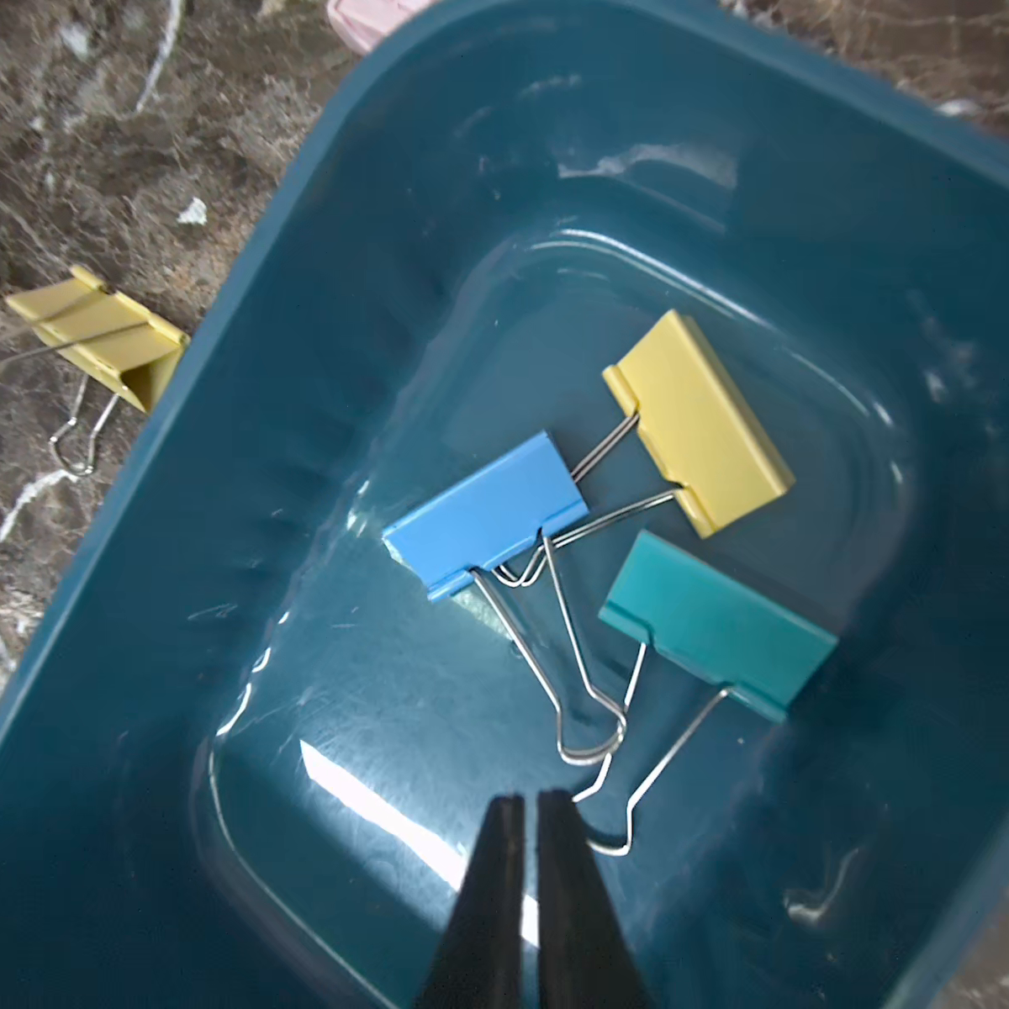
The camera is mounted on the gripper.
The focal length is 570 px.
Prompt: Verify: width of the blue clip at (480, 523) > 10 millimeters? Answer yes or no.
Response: Yes

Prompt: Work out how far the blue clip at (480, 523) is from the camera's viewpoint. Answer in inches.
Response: Approximately 6.1 inches

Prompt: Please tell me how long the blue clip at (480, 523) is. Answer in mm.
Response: Approximately 49 millimeters

